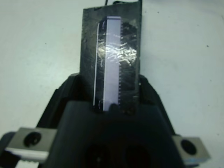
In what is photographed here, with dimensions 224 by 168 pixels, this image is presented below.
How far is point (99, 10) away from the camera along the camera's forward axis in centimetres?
9.5

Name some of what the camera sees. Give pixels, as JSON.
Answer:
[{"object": "lid", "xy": [112, 59]}]

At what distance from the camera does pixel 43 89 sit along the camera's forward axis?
4.34 inches

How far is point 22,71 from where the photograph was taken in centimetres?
11.4

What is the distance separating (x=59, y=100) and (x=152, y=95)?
0.068m

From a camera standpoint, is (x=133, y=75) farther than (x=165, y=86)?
No

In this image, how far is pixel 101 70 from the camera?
90mm

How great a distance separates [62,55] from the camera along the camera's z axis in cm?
12.2

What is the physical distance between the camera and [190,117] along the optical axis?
4.39 inches

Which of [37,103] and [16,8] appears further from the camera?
[16,8]

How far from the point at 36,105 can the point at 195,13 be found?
0.252 metres

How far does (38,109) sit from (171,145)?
114mm

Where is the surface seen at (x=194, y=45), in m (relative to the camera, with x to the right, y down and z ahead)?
(0.118, -0.052, 0.136)

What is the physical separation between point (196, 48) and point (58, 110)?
179 millimetres

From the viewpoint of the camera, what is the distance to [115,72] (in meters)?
0.087

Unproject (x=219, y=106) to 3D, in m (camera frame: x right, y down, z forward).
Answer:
(0.133, 0.026, 0.117)

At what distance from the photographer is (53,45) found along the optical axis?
0.125 meters

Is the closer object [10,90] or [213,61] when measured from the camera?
[10,90]
